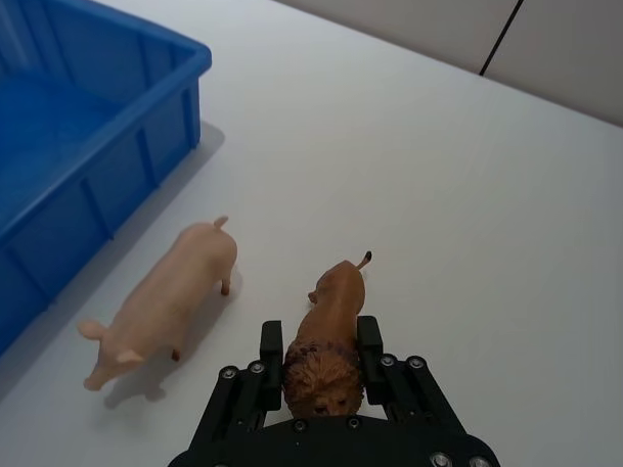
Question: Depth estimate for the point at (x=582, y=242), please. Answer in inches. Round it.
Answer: About 12 inches.

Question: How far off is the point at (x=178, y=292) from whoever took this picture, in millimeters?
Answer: Roughly 182 millimeters.

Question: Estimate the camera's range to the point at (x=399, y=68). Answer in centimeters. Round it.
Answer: About 41 centimeters.

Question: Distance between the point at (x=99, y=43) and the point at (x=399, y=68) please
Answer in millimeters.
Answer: My estimate is 277 millimeters.

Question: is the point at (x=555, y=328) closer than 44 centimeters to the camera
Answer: yes

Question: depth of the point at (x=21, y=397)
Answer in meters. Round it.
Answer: Somewhere near 0.19 meters.

